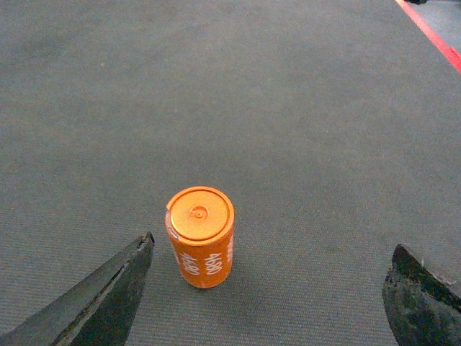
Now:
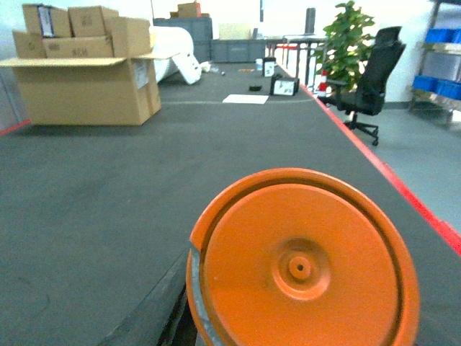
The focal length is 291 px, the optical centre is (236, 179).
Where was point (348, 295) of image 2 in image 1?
moved
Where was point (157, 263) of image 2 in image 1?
[133, 148]
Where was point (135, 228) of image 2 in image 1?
[107, 100]
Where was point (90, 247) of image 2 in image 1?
[43, 119]
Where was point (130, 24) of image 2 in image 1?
out of view
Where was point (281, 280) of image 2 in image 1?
moved
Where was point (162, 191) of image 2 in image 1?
[148, 56]
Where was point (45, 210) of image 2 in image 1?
out of view
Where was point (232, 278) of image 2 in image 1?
moved
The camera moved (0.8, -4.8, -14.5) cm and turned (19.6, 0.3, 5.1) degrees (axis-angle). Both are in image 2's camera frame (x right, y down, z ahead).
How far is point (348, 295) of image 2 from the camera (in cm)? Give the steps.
Same point in image 1: it moved, so can't triangulate
Depth by eye: about 6.5 cm
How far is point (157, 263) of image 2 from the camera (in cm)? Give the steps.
Same point in image 1: (133, 148)
Lens distortion: small
Without the rotation = (133, 148) rotated by (-19.6, -0.3, -5.1) degrees = (130, 259)
Disparity in x = 130 - 157 = -27 px
Pixels from centre = 130 - 236 = -106 px
Depth = (focal length * move right - pixels from centre * move ahead) / disparity = (291 * 0.8 - (-106) * (-14.5)) / (-27) = (232.8 - 1537) / (-27) = -1304.2 / (-27) = 48.3 cm
